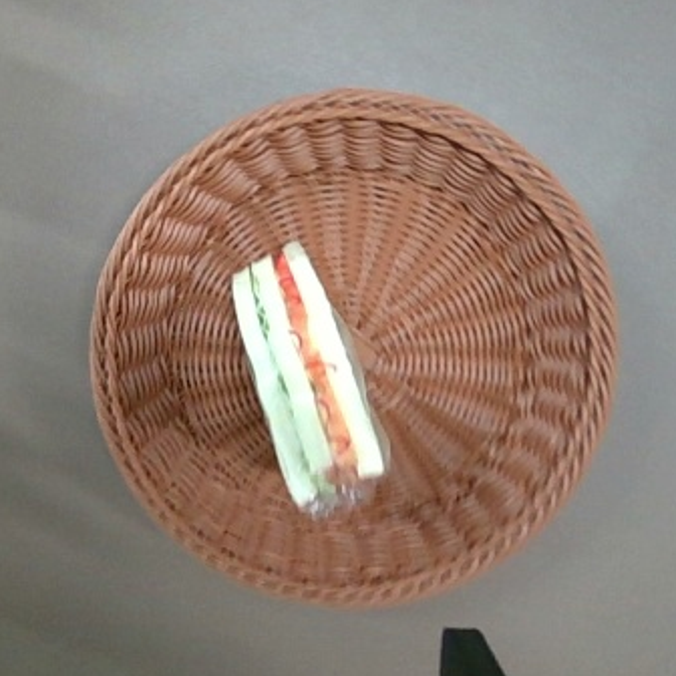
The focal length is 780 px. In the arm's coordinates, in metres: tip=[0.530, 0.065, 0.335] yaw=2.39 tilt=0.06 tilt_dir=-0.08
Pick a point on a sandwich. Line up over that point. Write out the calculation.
Sandwich: pixel (310, 389)
Where the gripper would land: (269, 395)
Gap right in the image ≈ 0.021 m
Gap up in the image ≈ 0.004 m
Image right, in the arm's axes = (cos(yaw), sin(yaw)) = (cos(2.39), sin(2.39)) = (-0.731, 0.683)
Image up, in the arm's axes = (-sin(yaw), cos(yaw)) = (-0.683, -0.731)
Move = gap right × image right + gap up × image up = 0.021 × (-0.731, 0.683) + 0.004 × (-0.683, -0.731) = (-0.018, 0.011) m
Target = tip + move = (0.530, 0.065) + (-0.018, 0.011) = (0.512, 0.076) m
Length of the move = √((-0.018)² + 0.011²) = 0.021 m
Already lined up (within 0.02 m)? 0.021 ≥ 0.02, so no
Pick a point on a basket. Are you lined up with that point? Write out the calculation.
Basket: pixel (512, 258)
Where the gripper would land: (269, 395)
Gap right in the image ≈ 0.141 m
Gap up in the image ≈ 0.066 m
Image right, in the arm's axes = (cos(yaw), sin(yaw)) = (cos(2.39), sin(2.39)) = (-0.731, 0.683)
Image up, in the arm's axes = (-sin(yaw), cos(yaw)) = (-0.683, -0.731)
Move = gap right × image right + gap up × image up = 0.141 × (-0.731, 0.683) + 0.066 × (-0.683, -0.731) = (-0.148, 0.048) m
Target = tip + move = (0.530, 0.065) + (-0.148, 0.048) = (0.382, 0.113) m
Length of the move = √((-0.148)² + 0.048²) = 0.156 m
Lined up (within 0.02 m)? 0.156 ≥ 0.02, so no
